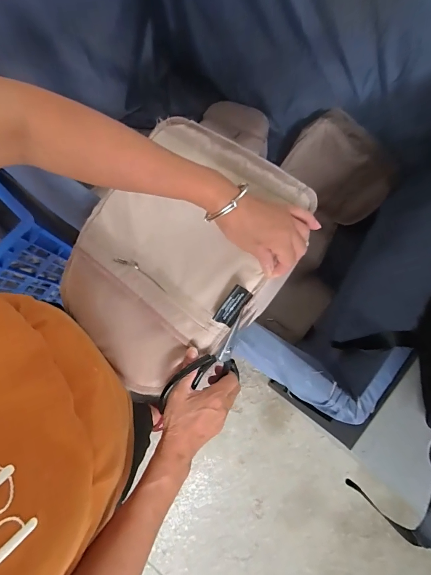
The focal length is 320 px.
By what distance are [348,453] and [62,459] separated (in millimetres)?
1143

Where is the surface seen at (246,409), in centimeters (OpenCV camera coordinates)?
(11.2, 44.5, 118.2)

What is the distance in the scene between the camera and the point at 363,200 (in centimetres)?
112.7

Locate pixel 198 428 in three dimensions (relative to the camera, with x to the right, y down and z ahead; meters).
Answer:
(-0.022, 0.180, 0.413)

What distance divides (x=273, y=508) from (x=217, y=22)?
1.706 metres

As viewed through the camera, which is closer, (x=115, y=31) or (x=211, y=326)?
(x=211, y=326)

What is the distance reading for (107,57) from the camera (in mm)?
1000

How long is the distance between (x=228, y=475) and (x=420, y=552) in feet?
2.261

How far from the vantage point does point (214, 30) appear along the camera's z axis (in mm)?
1134

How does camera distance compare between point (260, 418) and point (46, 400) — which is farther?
point (260, 418)

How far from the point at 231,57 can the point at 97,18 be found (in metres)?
0.484

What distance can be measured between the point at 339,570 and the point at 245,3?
1.900 meters

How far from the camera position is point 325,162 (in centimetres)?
115.0

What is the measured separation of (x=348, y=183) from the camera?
3.721 ft

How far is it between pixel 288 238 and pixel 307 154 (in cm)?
92.3

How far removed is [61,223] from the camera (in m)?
0.913

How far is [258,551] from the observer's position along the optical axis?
3.704 ft

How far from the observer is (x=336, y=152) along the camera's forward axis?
1.105m

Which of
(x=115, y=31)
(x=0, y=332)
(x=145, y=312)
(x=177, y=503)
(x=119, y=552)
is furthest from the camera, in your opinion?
(x=177, y=503)

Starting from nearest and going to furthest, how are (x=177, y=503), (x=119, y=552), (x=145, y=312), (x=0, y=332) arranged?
(x=0, y=332) < (x=119, y=552) < (x=145, y=312) < (x=177, y=503)

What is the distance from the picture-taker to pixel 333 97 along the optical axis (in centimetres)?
108.8

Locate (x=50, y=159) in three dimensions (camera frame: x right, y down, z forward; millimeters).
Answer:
(-161, -124, 313)

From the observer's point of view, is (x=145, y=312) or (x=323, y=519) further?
(x=323, y=519)
